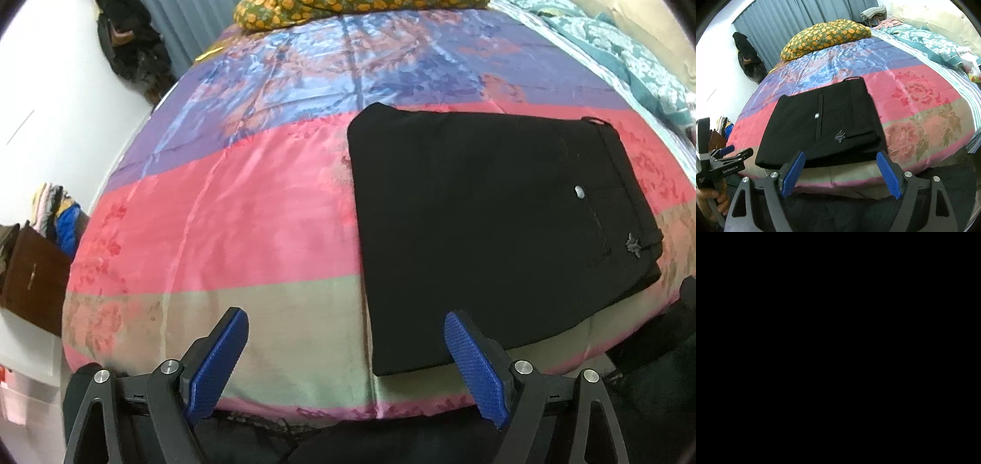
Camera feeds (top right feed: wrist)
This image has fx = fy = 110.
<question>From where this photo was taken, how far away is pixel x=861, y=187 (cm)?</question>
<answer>about 18.4 centimeters</answer>
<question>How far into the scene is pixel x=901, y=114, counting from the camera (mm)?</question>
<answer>about 230 millimeters</answer>
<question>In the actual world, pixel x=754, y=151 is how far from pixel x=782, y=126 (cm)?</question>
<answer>about 14.3 centimeters</answer>
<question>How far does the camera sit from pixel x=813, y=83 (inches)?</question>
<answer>about 16.6 inches</answer>
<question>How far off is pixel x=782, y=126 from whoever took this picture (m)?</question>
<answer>about 0.291 meters</answer>
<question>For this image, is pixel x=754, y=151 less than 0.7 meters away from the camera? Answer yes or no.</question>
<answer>yes</answer>
